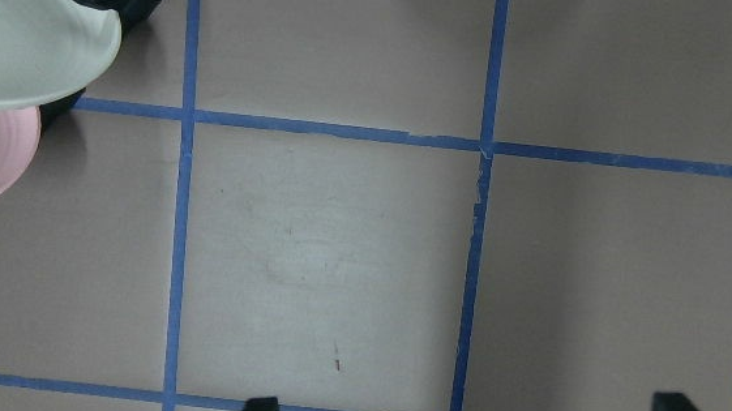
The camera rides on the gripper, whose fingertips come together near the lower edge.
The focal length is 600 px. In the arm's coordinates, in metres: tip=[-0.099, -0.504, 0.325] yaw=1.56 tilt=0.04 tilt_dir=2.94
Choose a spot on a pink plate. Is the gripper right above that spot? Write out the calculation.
Pink plate: at (15, 125)
Where the gripper would land: (430, 230)
Error right in the picture ≈ -0.313 m
Error up in the picture ≈ 0.091 m
Picture right, in the arm's axes = (cos(yaw), sin(yaw)) = (cos(1.56), sin(1.56)) = (0.011, 1.000)
Picture up, in the arm's axes = (-sin(yaw), cos(yaw)) = (-1.000, 0.011)
Move = error right × picture right + error up × picture up = -0.313 × (0.011, 1.000) + 0.091 × (-1.000, 0.011) = (-0.094, -0.312) m
Goal = tip + move = (-0.099, -0.504) + (-0.094, -0.312) = (-0.193, -0.816) m
Length of the move = √((-0.094)² + (-0.312)²) = 0.326 m
Lined up (within 0.02 m)? 0.326 ≥ 0.02, so no
